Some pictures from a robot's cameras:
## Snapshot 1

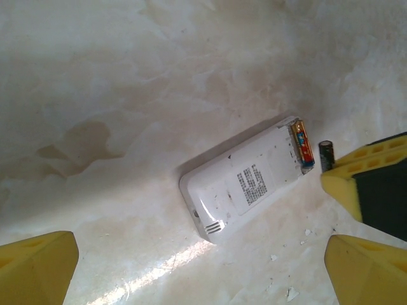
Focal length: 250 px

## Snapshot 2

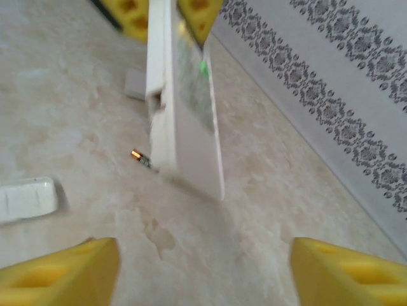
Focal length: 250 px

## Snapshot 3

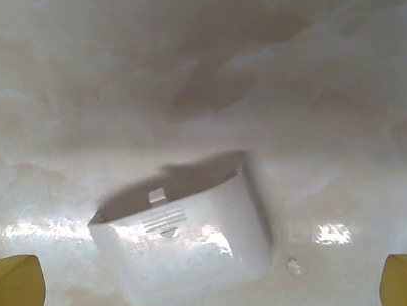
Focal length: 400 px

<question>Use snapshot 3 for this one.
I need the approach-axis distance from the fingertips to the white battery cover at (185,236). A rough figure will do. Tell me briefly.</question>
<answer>About 27 mm along the axis.</answer>
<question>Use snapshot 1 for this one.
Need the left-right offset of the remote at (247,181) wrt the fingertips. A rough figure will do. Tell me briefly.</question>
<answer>34 mm right, roughly.</answer>
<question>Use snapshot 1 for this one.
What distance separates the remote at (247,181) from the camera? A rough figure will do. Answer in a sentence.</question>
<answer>The camera is 183 mm from the remote at (247,181).</answer>
